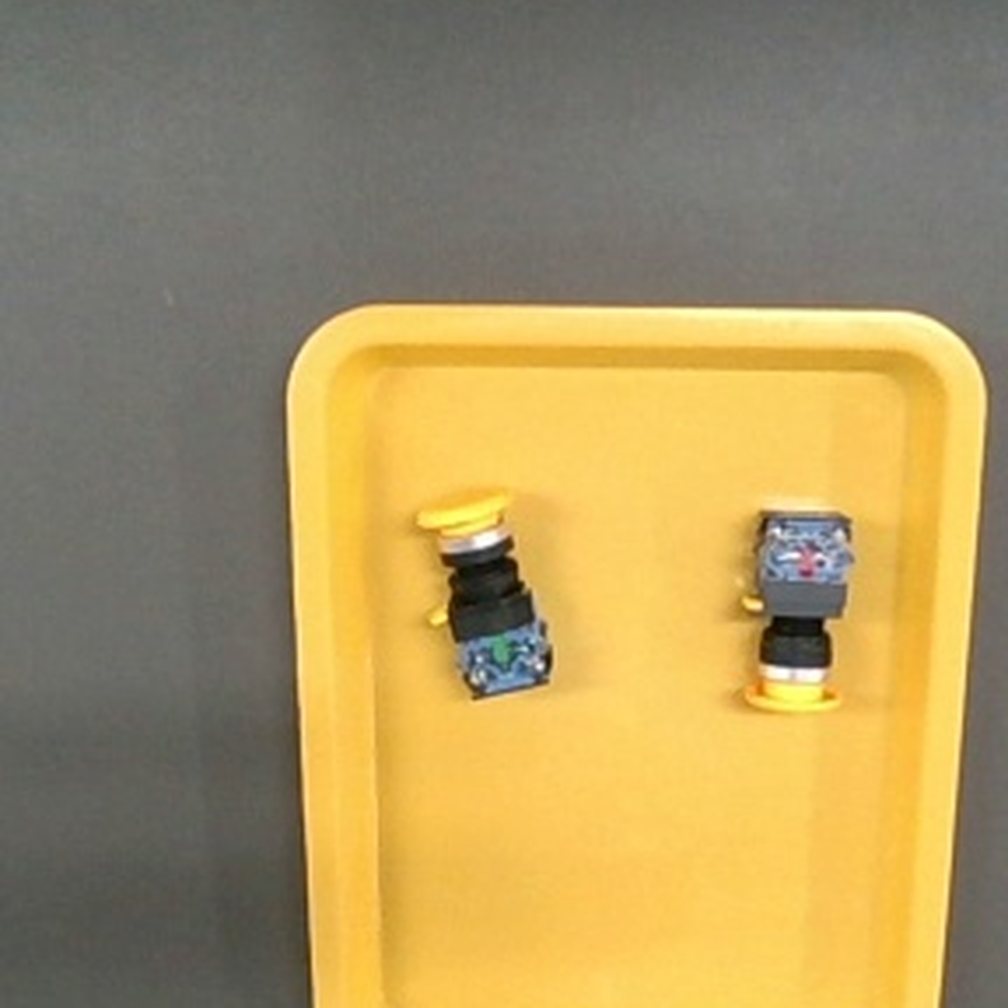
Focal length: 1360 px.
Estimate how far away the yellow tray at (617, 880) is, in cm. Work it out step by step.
Real size ~ 26.4 cm
Edge pixels: (302, 701), (960, 709)
Size in the image = sqrt((960 - 302)**2 + (709 - 701)**2) = 658 px
Distance from the camera = focal length * real size / size in the image = 1360 * 26.4 / 658 = 54.6 cm
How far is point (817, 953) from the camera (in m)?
0.59
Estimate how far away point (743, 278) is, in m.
0.53
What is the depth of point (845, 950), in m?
0.59
